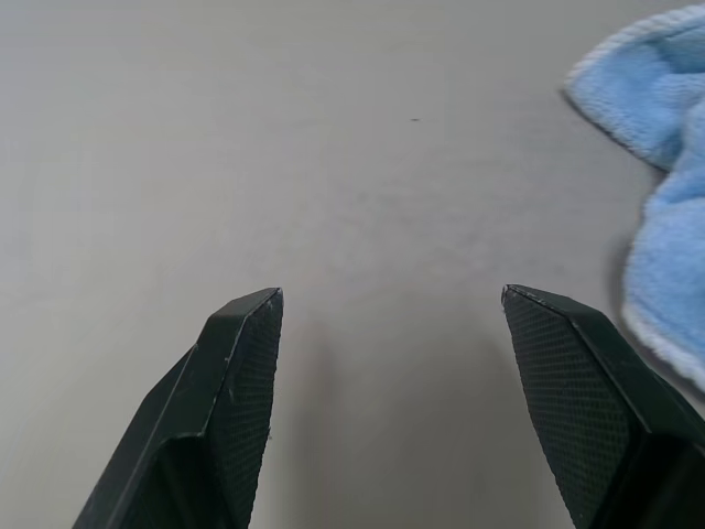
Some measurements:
Distance from camera: which is greater, the point at 353,435 or the point at 397,299?
the point at 397,299
For this image, determine the depth of the point at 161,407. Use centimetres.
about 6.2cm
Work out how far the towel at 674,248 is from the camera's viewpoint. Use centimetres.
about 12.5cm
Can you measure the point at 419,272 to the towel at 674,248? Use centimetres.
about 7.7cm
What's the camera depth reading for the point at 566,86? Use centimetres.
about 19.0cm
For this image, determine the depth of the point at 419,272. Use centimetres.
about 15.6cm
Which lies at the greater depth: the point at 431,218 or the point at 234,386?
the point at 431,218
So how far is the point at 397,299 from the point at 431,218? Use centimetres.
about 3.8cm
